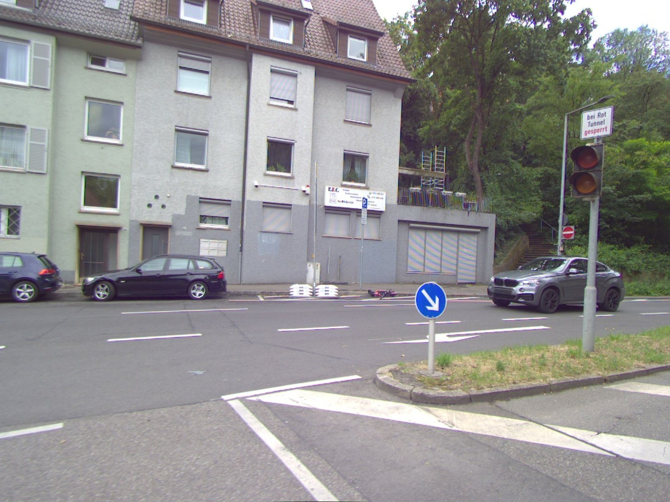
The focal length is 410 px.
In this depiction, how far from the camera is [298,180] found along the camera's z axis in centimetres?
1863

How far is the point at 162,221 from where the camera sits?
1663 cm

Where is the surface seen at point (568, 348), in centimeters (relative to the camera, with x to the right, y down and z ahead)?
(344, 138, 619)

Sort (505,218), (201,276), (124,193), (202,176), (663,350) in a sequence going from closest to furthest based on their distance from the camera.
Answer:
1. (663,350)
2. (201,276)
3. (124,193)
4. (202,176)
5. (505,218)

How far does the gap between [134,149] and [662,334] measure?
1753 centimetres

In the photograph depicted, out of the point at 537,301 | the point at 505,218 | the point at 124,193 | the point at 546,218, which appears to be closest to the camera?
the point at 537,301

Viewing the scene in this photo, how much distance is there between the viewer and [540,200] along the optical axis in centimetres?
3079

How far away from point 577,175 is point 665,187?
22.9 metres

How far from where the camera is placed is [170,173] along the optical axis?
17.0m

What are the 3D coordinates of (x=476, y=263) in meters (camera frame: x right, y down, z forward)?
(7.85, 0.69, 23.14)

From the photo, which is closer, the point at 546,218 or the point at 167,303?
the point at 167,303

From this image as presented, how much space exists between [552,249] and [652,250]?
27.5 feet

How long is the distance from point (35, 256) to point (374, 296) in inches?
431

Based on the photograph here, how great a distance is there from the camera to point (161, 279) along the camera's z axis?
12881 millimetres

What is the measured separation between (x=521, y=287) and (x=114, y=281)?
12.5m

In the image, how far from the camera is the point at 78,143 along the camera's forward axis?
15.7 m

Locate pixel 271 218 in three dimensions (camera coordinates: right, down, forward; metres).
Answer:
(-2.85, -1.39, 18.38)

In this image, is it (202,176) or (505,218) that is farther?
(505,218)

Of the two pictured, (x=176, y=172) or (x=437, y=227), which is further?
(x=437, y=227)

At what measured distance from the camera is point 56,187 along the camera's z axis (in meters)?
15.4

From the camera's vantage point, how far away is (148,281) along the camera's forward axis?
1278 cm

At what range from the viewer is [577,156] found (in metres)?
6.49

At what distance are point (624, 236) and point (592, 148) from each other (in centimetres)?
2480
